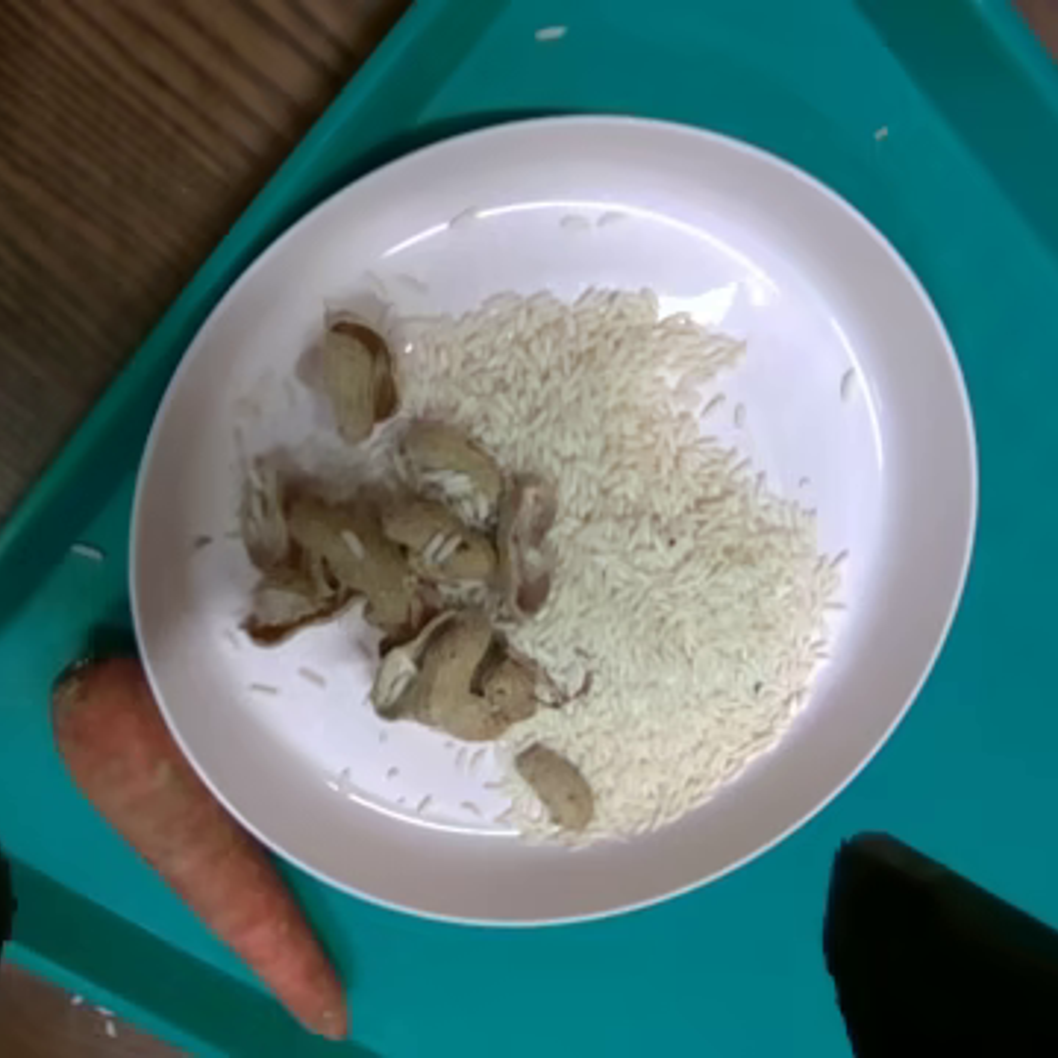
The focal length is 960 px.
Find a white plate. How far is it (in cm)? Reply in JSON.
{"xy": [630, 204], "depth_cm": 19.7}
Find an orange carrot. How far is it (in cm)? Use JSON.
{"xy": [133, 774], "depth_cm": 20.3}
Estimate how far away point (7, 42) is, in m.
0.181
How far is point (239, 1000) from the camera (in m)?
0.257
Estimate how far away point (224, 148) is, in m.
0.192
